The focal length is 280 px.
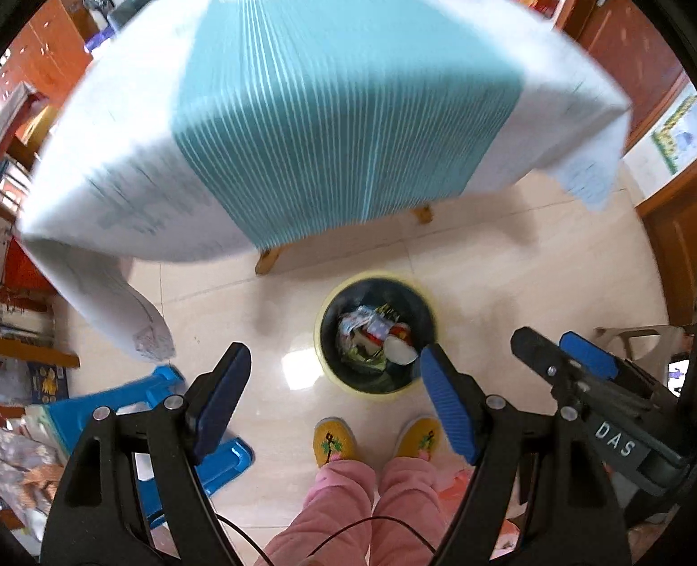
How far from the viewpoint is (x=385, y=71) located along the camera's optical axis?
0.117 meters

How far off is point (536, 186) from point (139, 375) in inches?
64.46

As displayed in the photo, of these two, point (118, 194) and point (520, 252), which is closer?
point (118, 194)

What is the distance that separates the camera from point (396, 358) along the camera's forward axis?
57.8 centimetres

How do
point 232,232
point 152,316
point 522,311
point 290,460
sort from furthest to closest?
point 522,311, point 290,460, point 152,316, point 232,232

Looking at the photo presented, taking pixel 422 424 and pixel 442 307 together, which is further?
pixel 442 307

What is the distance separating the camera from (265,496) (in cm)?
62.0

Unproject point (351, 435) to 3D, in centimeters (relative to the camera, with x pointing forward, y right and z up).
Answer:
(67.4, 1.1, -41.8)

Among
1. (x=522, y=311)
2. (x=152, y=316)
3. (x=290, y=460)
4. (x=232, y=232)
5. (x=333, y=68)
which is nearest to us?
(x=333, y=68)

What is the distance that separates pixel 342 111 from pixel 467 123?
0.097m

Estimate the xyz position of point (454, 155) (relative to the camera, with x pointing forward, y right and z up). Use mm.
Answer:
(198, 88, 104)

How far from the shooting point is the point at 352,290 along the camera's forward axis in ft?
1.841

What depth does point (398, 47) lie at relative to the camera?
4.82 inches

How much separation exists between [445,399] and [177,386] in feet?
2.824

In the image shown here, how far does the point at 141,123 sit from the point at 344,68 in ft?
0.398

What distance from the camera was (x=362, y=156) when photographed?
17.6cm

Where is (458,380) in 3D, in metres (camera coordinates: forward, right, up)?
(0.087, 0.038, -0.034)

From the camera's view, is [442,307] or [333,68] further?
[442,307]

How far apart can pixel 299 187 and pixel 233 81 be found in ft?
0.298

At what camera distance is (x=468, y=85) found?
5.01 inches

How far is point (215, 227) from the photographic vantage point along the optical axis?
19.9 cm

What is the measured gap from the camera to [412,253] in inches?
31.83

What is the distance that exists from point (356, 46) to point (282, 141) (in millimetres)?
78
